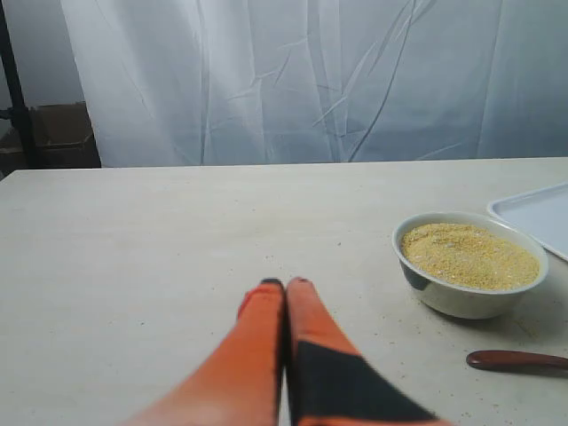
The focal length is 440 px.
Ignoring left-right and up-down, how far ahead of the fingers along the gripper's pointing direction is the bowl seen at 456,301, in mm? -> 204 mm in the pointing direction.
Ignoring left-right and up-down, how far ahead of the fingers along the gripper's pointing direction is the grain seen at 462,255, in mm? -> 253 mm in the pointing direction.
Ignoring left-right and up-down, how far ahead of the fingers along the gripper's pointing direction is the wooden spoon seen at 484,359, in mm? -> 168 mm in the pointing direction.
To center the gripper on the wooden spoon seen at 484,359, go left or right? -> That's right.
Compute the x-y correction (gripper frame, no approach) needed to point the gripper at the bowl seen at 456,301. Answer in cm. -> Aligning the claw with the bowl seen at 456,301 in the gripper frame takes 14.0 cm to the right and 13.6 cm down.
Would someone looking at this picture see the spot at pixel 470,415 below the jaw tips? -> Yes.
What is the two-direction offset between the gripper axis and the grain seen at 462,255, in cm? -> Move 16.2 cm to the right and 12.0 cm down.
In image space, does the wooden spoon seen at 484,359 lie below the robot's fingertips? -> Yes.
